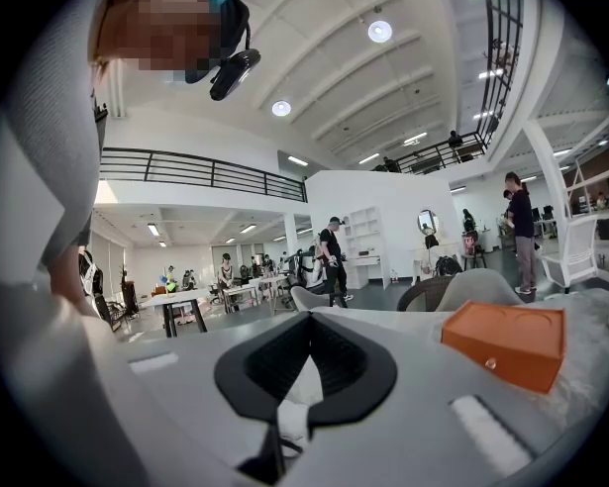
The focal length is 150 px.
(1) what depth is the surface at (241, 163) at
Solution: Approx. 3791 millimeters
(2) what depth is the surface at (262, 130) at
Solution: Approx. 4341 millimeters
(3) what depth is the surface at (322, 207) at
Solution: Approx. 4452 millimeters
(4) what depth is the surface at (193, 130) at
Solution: Approx. 2847 millimeters
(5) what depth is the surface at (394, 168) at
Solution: Approx. 4283 millimeters
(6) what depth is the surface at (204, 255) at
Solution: Approx. 6169 millimeters
